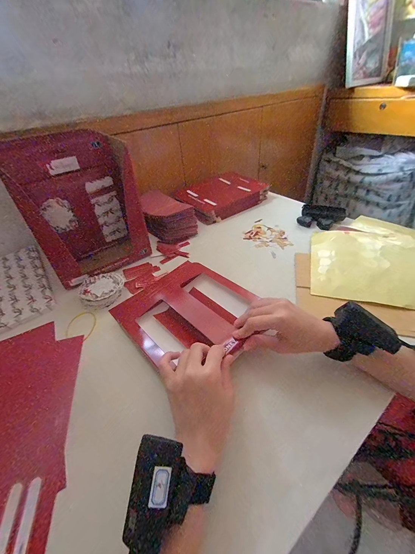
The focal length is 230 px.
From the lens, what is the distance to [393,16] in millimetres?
1129

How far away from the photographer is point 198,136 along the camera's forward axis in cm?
76.9

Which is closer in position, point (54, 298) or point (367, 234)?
point (54, 298)

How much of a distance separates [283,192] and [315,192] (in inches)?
7.32

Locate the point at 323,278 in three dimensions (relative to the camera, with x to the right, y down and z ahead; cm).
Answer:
(22.5, 0.3, 45.4)

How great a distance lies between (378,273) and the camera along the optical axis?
446 millimetres

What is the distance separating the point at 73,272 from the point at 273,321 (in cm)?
42.9

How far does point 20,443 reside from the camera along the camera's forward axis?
1.033 ft

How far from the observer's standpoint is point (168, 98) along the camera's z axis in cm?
70.9

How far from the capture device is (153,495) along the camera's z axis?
0.177 metres

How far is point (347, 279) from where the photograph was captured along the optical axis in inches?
17.49

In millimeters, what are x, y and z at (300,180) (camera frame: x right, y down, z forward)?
(546, -566, 1373)

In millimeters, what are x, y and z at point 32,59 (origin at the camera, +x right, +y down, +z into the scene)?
(-373, -462, 499)

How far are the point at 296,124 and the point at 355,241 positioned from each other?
3.250 ft

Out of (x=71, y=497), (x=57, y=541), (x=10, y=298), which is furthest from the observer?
(x=10, y=298)

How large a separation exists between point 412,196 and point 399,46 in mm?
694

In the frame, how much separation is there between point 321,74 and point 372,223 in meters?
0.875

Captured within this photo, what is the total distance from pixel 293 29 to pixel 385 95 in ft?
1.572

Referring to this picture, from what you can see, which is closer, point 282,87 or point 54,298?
point 54,298

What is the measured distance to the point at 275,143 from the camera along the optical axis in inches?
50.78

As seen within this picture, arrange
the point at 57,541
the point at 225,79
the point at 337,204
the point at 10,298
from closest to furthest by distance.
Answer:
the point at 57,541 → the point at 10,298 → the point at 225,79 → the point at 337,204

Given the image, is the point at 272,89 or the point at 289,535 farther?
the point at 272,89

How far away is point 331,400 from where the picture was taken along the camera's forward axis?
31.2 centimetres
